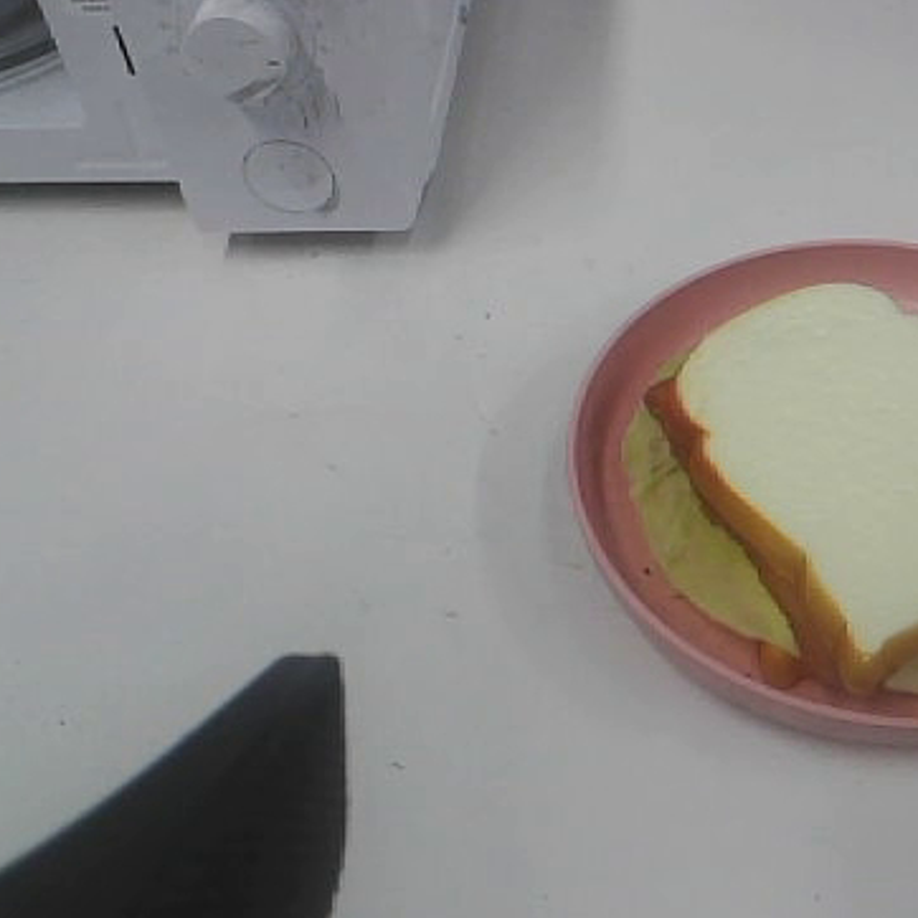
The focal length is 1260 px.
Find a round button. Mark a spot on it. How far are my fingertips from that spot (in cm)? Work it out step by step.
Where the fingertips would meet: pixel (651, 742), depth ≈ 12.0 cm
Round button: pixel (290, 176), depth ≈ 51.1 cm
Ahead = object depth − fingertip depth = 51.1 − 12.0 = 39.1 cm
Right of the fingertips ≈ -14.4 cm
Down from the fingertips ≈ -12.6 cm
Total distance = √(ahead² + right² + down²) = √(39.1² + (-14.4)² + (-12.6)²) = 43.5 cm
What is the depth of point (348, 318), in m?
0.523
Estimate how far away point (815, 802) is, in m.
0.377
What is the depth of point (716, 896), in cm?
35.9
